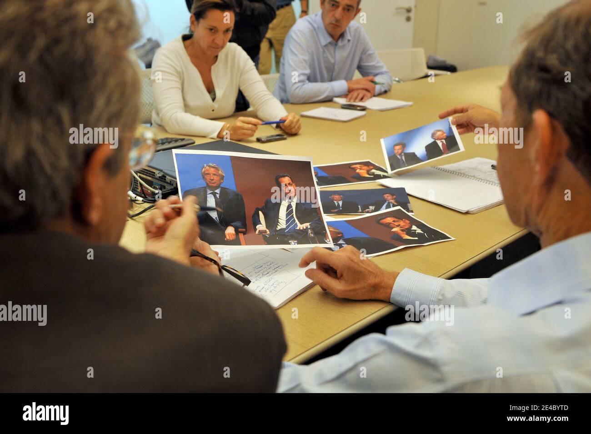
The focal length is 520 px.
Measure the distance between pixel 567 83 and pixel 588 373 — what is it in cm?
32

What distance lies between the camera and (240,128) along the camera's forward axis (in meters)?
2.07

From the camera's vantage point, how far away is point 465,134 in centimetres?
221

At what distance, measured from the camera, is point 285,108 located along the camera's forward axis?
2.77 metres

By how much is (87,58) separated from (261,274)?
26.8 inches

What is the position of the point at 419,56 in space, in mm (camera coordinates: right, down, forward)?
(948, -1232, 3973)

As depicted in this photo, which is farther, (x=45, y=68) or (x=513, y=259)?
(x=513, y=259)

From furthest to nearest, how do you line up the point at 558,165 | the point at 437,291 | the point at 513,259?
the point at 513,259
the point at 437,291
the point at 558,165

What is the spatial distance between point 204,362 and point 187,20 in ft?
15.2

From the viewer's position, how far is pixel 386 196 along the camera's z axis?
153 centimetres

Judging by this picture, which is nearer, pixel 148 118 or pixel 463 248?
pixel 463 248

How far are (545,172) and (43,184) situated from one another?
572 millimetres

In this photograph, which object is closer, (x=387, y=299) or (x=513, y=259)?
(x=387, y=299)

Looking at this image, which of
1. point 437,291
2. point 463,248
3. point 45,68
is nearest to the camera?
point 45,68

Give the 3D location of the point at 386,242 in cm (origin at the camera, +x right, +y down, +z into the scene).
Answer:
(22, 6, 125)

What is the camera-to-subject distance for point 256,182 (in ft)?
4.19

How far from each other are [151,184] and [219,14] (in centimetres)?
115

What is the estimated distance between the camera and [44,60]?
45 centimetres

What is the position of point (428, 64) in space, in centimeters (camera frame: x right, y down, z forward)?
(141, -161, 548)

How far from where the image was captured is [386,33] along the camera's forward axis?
5.77 meters

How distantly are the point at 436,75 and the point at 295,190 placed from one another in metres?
2.92

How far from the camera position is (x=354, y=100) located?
2.83 m

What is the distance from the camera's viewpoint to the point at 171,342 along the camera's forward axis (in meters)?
0.54
